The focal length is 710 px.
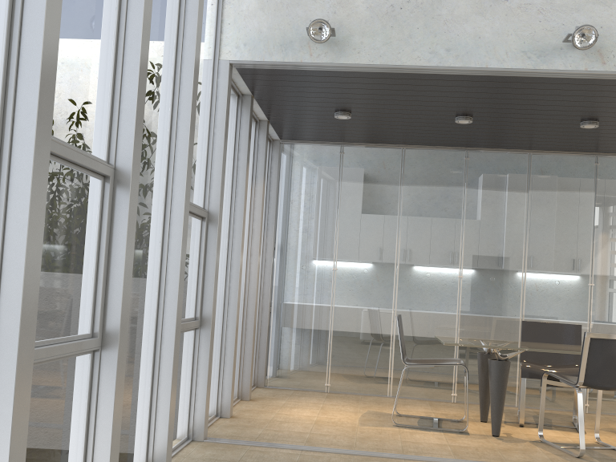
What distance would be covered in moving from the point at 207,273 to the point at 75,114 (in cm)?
228

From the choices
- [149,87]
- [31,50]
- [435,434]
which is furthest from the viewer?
[435,434]

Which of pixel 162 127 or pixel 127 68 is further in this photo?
pixel 162 127

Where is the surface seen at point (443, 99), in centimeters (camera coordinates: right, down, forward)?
(109, -106, 577)

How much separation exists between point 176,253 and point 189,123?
0.76m

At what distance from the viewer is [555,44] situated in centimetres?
491

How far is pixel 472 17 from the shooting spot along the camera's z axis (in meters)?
4.97

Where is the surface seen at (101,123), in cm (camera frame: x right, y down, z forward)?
(-91, -47, 313)

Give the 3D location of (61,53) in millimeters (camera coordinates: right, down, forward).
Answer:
(-938, -675, 2713)

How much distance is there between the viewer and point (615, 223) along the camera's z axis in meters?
7.44

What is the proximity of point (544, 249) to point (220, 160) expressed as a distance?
4012 mm

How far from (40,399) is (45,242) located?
1.96 ft

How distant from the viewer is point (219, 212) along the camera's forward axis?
198 inches

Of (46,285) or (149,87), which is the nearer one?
(46,285)

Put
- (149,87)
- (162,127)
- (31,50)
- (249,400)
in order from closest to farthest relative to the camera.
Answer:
(31,50) → (149,87) → (162,127) → (249,400)

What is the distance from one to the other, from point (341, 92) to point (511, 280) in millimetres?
3041

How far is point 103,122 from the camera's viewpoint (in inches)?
124

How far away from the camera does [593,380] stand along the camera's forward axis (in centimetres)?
524

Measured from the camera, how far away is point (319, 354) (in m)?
7.59

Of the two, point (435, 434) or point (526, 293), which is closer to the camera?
point (435, 434)

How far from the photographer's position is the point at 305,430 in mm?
5522

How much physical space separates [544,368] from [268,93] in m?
3.40

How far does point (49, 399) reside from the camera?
9.00 feet
